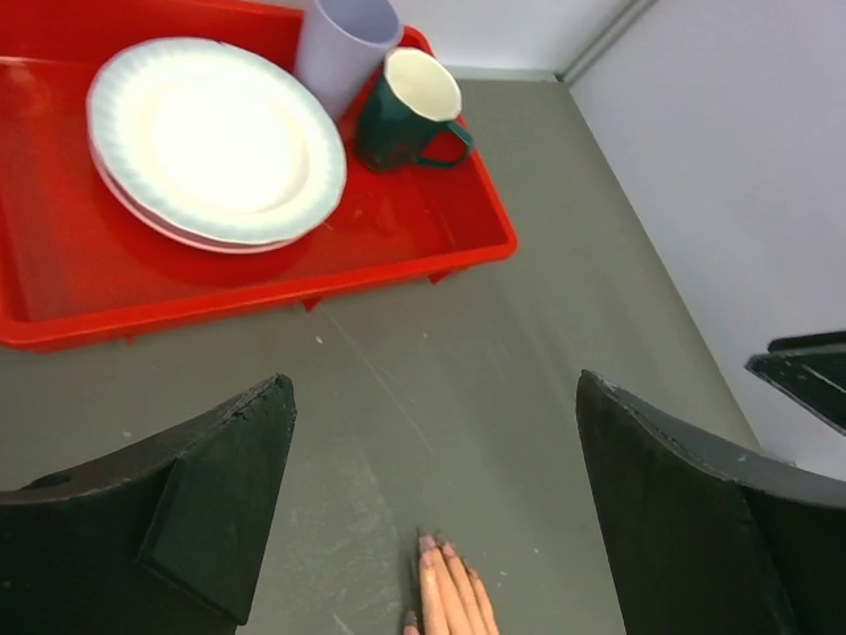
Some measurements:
1. Could you estimate the x, y, z coordinates of the dark green mug relative to the camera? I'd like them in millimeters, and the axes are x right, y down, z forward.
[-16, -198, 480]
